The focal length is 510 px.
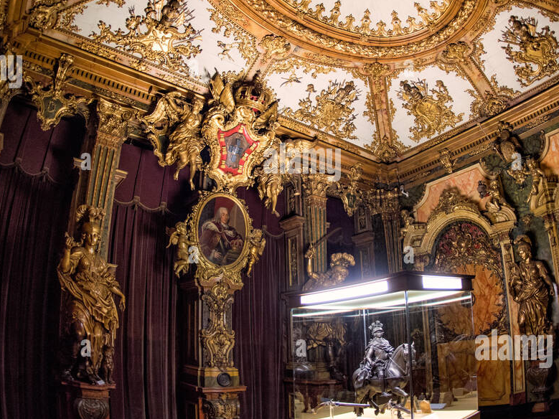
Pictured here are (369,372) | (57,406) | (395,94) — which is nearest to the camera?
(369,372)

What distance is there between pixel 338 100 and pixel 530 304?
5.49 meters

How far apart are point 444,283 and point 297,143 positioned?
617 cm

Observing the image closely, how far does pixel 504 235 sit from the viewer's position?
1005 cm

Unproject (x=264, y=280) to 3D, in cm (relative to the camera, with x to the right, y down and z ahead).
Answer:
(-29, 144, 1044)

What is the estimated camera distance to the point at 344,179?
1178cm

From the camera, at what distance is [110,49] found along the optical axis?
28.1 ft

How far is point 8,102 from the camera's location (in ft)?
25.5

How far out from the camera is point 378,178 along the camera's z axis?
40.5 ft

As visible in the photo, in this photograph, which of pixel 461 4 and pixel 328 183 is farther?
pixel 328 183

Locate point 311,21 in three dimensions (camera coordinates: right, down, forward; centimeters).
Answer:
(56, -330, 886)

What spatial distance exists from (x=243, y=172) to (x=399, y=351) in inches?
209

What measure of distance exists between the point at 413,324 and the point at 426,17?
5827 millimetres

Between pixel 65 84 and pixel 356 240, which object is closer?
pixel 65 84

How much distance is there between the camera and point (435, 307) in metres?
5.64

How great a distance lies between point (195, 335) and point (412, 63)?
6534 millimetres

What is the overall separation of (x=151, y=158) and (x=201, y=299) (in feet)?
8.96

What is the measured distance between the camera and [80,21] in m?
8.07

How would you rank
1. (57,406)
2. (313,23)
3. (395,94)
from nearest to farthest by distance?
(57,406)
(313,23)
(395,94)

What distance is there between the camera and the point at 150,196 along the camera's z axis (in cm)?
928

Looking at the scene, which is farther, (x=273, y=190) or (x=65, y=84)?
(x=273, y=190)

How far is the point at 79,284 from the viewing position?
24.3 feet

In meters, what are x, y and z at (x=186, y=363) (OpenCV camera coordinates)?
(-1.58, 2.62, 8.87)
